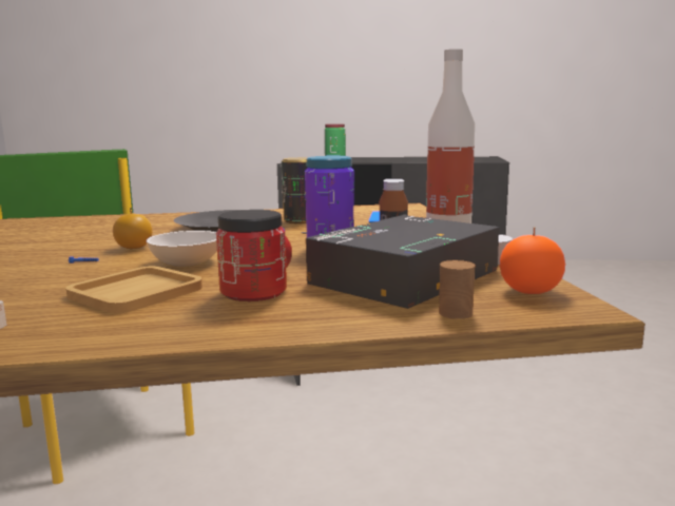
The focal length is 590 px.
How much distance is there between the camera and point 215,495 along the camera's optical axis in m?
1.525

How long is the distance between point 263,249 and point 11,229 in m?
0.716

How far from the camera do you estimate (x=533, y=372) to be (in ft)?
7.253

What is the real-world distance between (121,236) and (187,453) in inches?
39.83

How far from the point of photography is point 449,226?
0.781 m

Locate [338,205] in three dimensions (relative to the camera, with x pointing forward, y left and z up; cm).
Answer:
(87.3, -0.1, 7.1)

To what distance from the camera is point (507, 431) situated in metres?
1.808

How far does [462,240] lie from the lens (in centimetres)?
70.4

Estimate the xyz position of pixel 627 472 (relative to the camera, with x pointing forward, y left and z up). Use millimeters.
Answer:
(1596, -779, -592)

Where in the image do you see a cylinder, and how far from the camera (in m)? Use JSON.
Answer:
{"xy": [457, 289], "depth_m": 0.597}

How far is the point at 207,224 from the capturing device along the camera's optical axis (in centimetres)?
112.6

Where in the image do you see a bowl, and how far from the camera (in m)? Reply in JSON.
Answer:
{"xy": [186, 252], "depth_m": 0.799}

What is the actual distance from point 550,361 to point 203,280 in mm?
1887

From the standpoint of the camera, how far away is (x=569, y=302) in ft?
2.140

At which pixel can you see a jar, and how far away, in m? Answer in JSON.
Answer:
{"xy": [329, 194], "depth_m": 0.867}

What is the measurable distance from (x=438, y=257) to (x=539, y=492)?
1.121 meters

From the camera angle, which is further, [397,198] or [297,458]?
[297,458]

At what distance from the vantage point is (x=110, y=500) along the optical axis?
4.970 feet

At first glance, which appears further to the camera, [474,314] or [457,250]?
[457,250]
